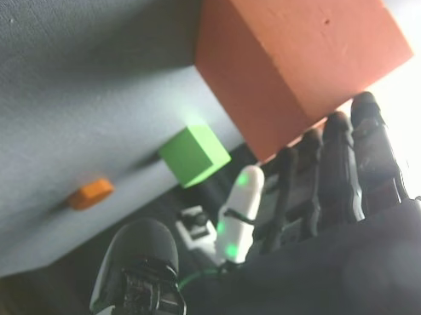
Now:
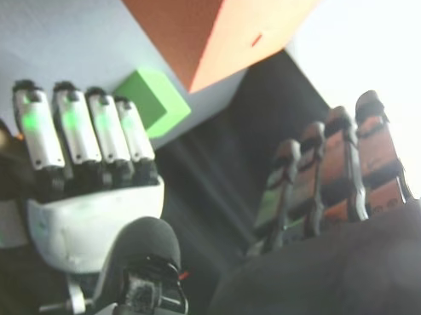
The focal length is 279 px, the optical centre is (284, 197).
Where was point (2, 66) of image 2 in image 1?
[85, 140]
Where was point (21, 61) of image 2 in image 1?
[101, 134]
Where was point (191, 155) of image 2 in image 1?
[214, 184]
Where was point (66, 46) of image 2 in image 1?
[138, 118]
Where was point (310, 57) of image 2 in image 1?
hidden
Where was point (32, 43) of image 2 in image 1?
[113, 121]
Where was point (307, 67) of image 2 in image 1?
hidden
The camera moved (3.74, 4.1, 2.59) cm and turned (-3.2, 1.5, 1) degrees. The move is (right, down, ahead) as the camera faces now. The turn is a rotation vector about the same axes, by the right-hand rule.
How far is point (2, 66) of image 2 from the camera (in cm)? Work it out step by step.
Match in image 1: (85, 140)
Lens distortion: too large to triangulate
Estimated depth ≈ 20.8 cm
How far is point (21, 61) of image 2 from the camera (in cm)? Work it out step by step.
Match in image 1: (101, 134)
Lens distortion: too large to triangulate
Estimated depth ≈ 21.7 cm
